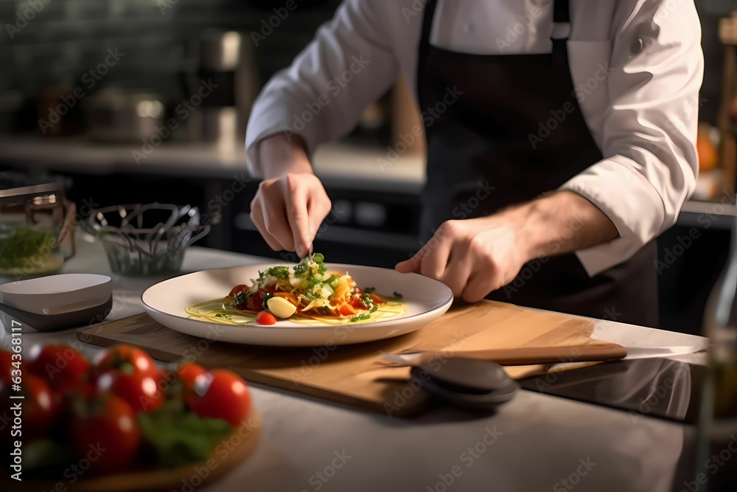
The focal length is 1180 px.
How far back from the lens is the point at (602, 211)? roughly 49.6 in
In this picture, how far from the camera is the red tomato @ (105, 434)? roughly 33.1 in
From this vantage point, how far off is the point at (85, 337)? roughly 44.6 in
What's the depth to the point at (121, 358)? roughly 35.7 in
Check whether the distance from the camera to the point at (339, 406) is below 73 in. Reply YES or NO. YES
